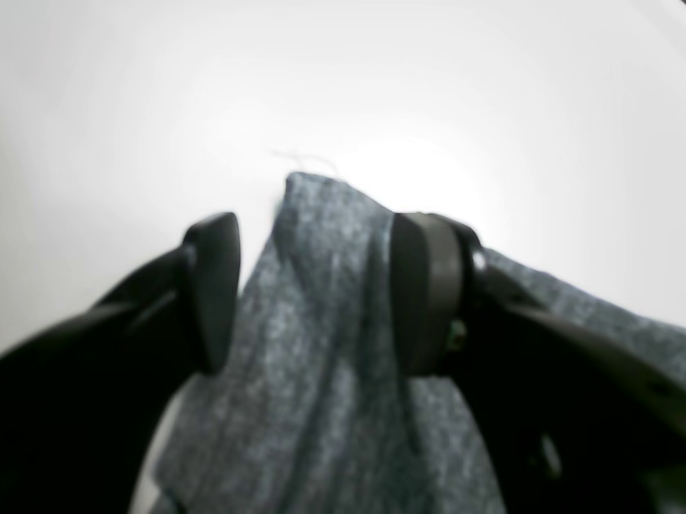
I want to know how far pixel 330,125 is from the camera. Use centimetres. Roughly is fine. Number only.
16
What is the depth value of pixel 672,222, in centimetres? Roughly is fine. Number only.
15
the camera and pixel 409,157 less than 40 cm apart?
yes
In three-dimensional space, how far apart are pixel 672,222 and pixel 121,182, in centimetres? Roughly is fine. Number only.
21
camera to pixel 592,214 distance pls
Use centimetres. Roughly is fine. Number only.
15
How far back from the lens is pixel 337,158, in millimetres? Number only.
151
